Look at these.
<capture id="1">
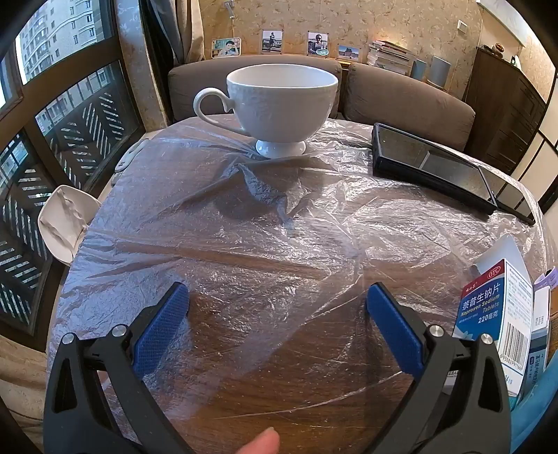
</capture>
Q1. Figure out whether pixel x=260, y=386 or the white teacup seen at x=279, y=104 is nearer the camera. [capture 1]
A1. pixel x=260, y=386

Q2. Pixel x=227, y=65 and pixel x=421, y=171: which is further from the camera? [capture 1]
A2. pixel x=227, y=65

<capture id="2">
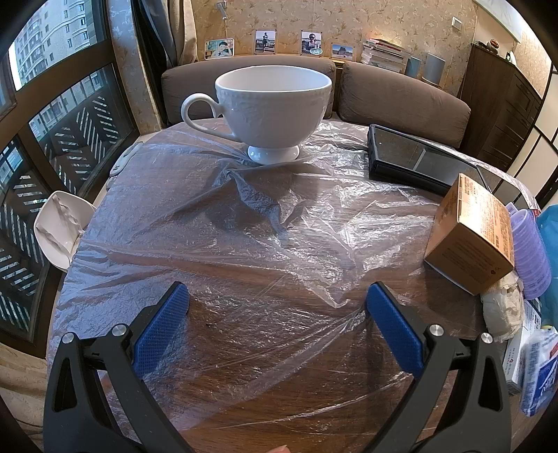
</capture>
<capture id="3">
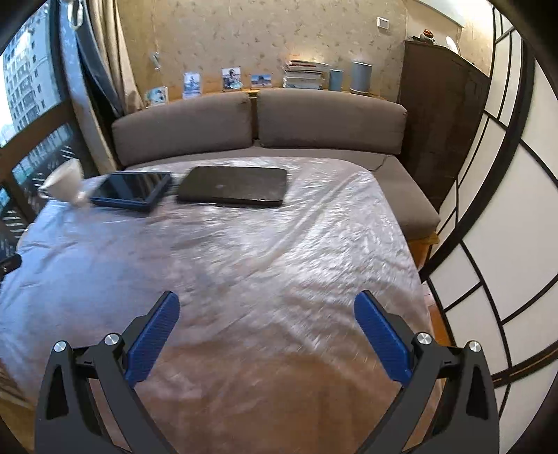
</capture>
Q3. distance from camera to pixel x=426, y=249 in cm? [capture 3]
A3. around 102.8 cm

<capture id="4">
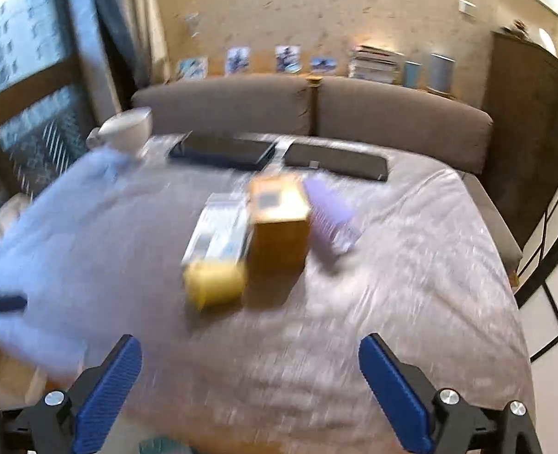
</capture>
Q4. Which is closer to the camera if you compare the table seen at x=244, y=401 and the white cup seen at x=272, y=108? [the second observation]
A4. the table

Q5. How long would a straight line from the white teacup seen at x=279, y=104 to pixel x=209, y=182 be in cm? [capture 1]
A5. around 7.9 cm

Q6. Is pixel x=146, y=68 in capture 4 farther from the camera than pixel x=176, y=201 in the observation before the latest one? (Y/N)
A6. Y

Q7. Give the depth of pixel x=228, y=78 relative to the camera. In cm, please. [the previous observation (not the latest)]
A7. around 109.4 cm

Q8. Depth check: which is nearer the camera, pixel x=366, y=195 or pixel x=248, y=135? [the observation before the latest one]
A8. pixel x=366, y=195

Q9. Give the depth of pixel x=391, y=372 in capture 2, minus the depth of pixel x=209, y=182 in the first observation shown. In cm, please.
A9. -7.7 cm

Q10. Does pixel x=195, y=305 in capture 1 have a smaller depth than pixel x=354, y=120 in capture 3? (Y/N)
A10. Y

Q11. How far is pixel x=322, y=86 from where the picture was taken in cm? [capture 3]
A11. around 109.7 cm

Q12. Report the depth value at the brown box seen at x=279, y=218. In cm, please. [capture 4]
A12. around 21.2 cm

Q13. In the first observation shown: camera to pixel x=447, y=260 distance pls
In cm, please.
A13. around 12.0 cm

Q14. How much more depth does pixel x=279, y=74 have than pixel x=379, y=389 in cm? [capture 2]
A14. around 7.3 cm

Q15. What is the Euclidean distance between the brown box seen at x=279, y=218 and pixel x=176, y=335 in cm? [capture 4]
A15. around 12.0 cm

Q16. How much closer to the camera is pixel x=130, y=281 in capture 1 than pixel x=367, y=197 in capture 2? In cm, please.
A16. 3.9 cm

